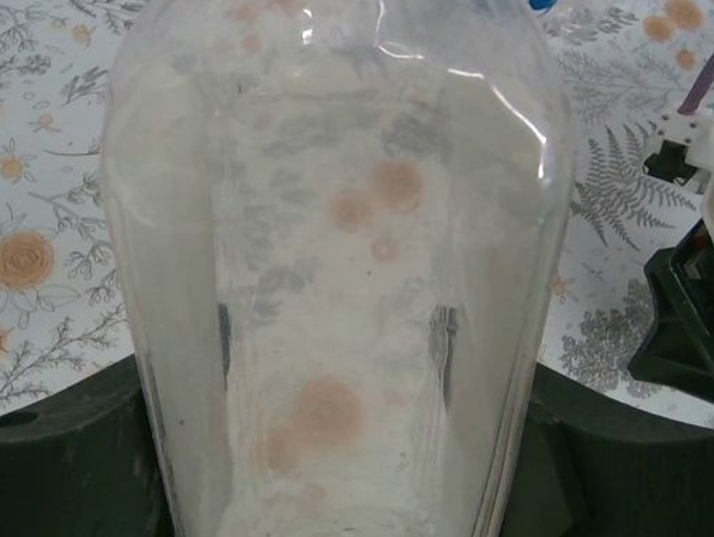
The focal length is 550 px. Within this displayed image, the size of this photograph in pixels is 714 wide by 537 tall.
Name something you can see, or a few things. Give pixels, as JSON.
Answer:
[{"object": "plain clear bottle", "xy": [333, 260]}]

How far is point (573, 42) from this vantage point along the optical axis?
49.4cm

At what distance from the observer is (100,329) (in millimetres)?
343

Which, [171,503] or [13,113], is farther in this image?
[13,113]

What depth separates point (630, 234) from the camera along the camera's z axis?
450mm

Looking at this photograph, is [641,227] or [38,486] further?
[641,227]

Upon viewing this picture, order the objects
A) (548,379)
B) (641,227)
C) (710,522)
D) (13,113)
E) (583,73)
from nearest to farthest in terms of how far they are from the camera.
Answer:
(710,522) < (548,379) < (13,113) < (641,227) < (583,73)

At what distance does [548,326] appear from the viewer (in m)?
0.41

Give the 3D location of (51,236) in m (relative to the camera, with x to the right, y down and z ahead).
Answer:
(-0.202, -0.021, 0.352)

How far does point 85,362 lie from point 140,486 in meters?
0.29

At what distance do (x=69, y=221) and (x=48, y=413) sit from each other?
321mm

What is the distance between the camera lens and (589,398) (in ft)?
0.28

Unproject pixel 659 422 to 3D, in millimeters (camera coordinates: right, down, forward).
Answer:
(42, 21, 80)

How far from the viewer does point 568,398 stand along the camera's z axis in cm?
8.6

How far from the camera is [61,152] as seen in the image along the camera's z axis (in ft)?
1.21

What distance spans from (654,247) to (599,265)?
0.06m

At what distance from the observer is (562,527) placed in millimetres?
64

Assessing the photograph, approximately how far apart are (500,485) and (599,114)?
46.2 cm
